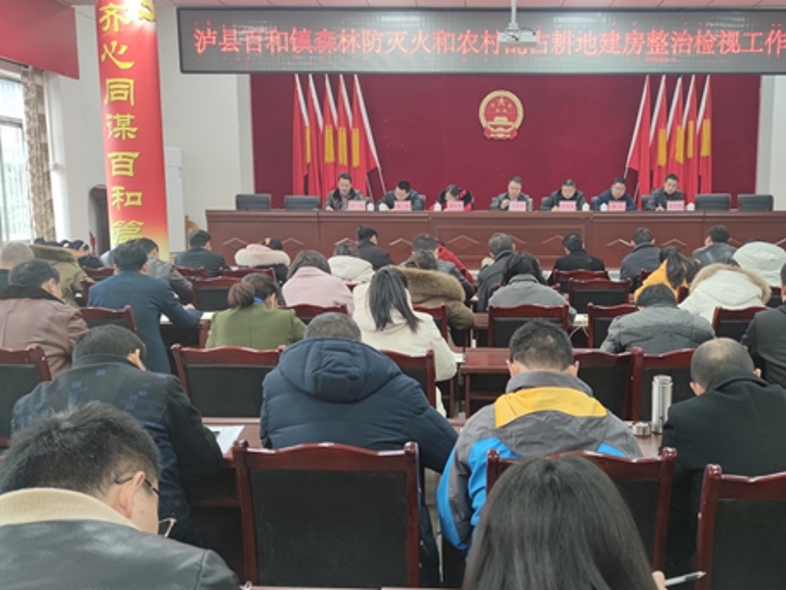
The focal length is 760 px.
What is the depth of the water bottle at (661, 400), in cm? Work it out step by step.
Edge pixels: (662, 374), (660, 433)
Real size ≈ 20.3 cm
Size in pixels = sqrt((662 - 660)^2 + (433 - 374)^2) = 59 px
Depth = focal length * real size / size in pixels = 760 * 20.3 / 59 = 261.5 cm
